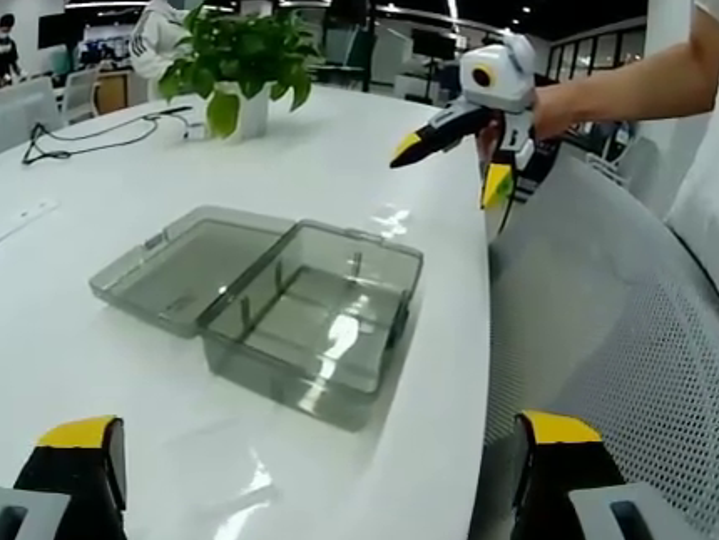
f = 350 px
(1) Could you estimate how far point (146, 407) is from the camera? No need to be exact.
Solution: roughly 18 centimeters
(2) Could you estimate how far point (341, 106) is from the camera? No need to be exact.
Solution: roughly 121 centimeters
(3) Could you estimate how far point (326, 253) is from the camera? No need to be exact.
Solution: roughly 32 centimeters
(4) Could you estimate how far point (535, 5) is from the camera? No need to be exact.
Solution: roughly 373 centimeters
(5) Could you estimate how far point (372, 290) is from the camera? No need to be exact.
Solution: roughly 32 centimeters
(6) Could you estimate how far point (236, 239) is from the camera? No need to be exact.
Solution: roughly 31 centimeters
